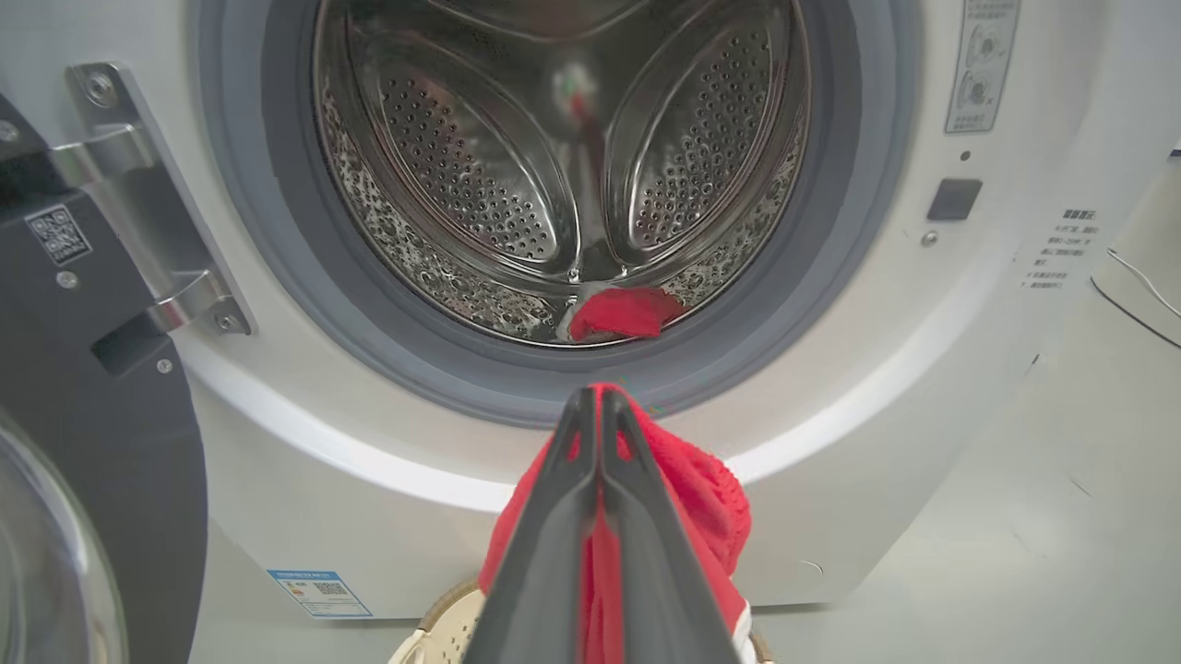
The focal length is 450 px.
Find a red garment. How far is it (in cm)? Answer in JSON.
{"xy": [629, 312], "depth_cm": 31.6}
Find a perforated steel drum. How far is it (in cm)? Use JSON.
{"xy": [564, 135], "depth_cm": 49.2}
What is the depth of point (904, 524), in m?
0.369
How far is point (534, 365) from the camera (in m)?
0.313
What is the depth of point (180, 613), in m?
0.207
